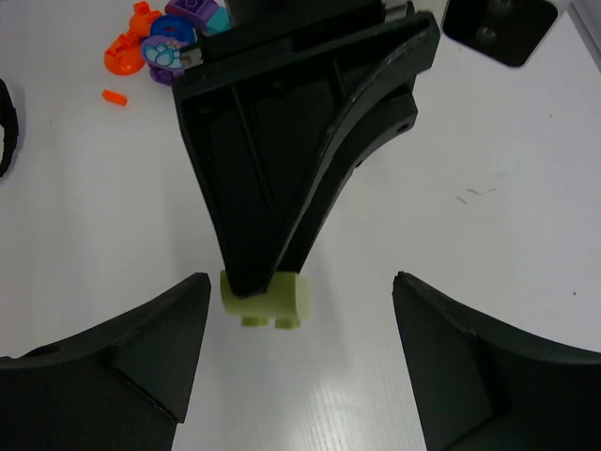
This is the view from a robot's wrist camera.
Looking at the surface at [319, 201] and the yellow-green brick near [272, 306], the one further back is the surface at [319, 201].
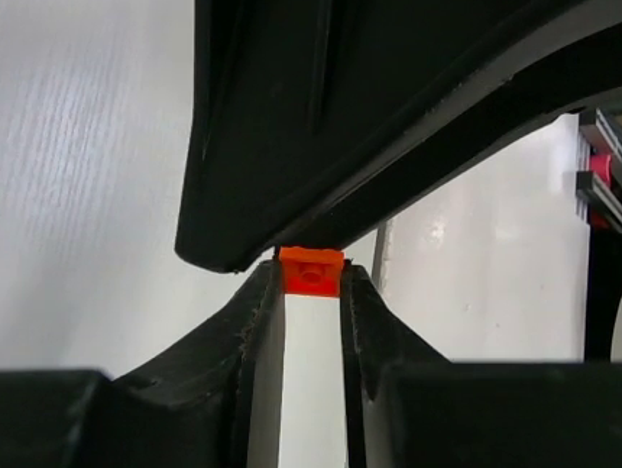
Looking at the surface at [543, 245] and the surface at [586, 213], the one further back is the surface at [586, 213].
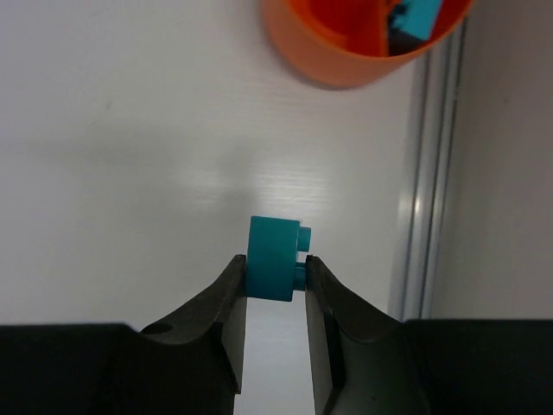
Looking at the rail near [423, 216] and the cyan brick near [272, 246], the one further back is the rail.
